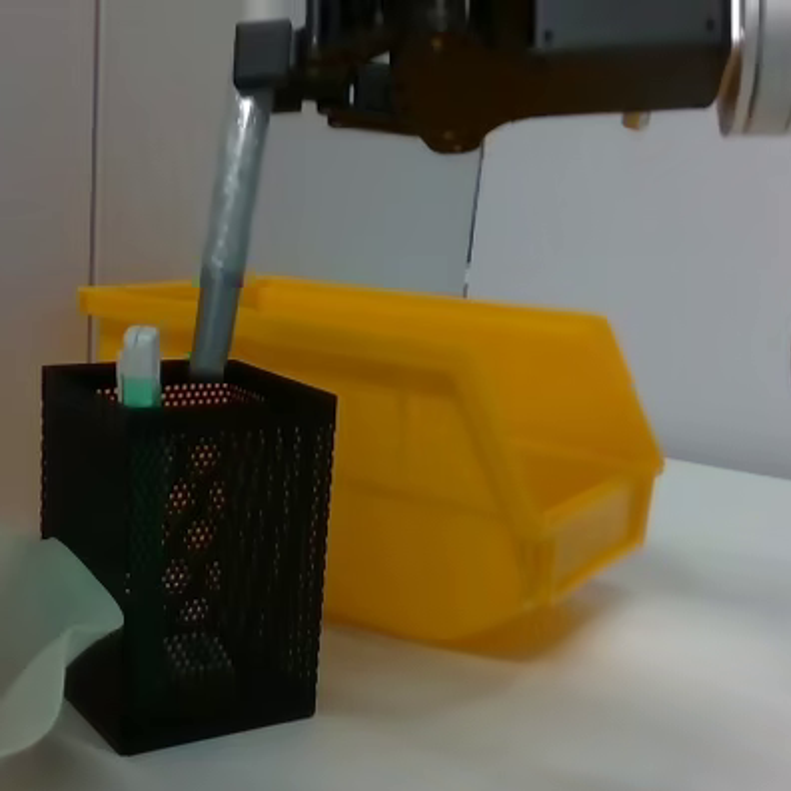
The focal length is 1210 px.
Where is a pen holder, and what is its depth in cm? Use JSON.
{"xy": [190, 504], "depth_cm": 35.8}
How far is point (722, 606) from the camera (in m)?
0.535
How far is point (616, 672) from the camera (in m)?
0.456
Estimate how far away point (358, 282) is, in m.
0.761
